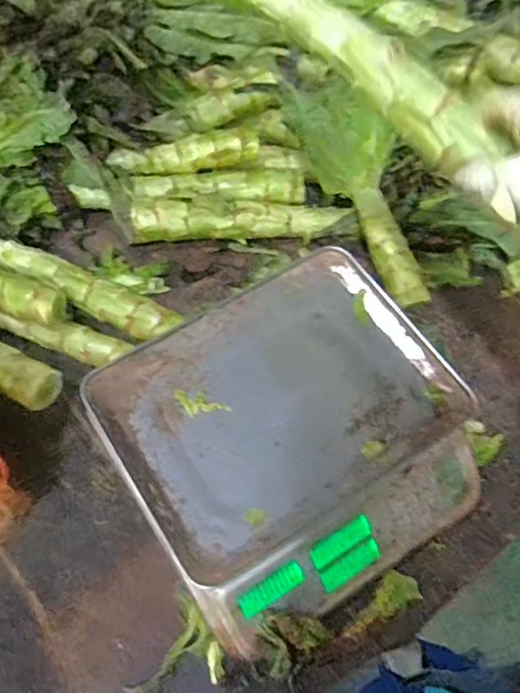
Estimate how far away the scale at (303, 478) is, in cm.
57.2
